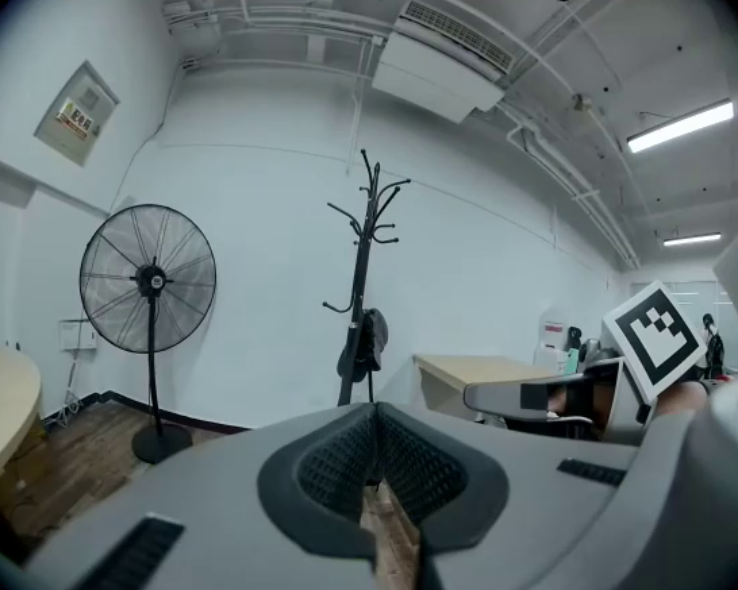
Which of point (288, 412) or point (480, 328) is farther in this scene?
point (480, 328)

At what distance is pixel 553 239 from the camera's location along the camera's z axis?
2.176 m

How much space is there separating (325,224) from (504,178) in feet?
7.059

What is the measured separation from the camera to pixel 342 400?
30.78 inches

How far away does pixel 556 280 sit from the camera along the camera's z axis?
84.98 inches

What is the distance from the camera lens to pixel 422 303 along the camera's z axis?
1.626 metres

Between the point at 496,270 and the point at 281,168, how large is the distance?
7.008 ft

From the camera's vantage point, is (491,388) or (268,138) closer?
(491,388)

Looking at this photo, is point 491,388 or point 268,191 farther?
point 268,191

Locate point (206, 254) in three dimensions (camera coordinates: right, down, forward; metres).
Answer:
(-0.984, -0.251, 1.053)

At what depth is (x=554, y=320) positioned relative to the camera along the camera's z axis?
6.179 ft

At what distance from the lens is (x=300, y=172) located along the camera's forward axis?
1428mm

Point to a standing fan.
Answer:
(149, 281)

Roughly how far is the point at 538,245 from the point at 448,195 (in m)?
1.427

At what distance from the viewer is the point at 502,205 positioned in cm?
192.3

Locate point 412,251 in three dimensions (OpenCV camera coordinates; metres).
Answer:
(0.354, -0.353, 1.623)

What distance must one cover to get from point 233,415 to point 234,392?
192 millimetres

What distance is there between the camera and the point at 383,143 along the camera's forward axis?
160.8 cm
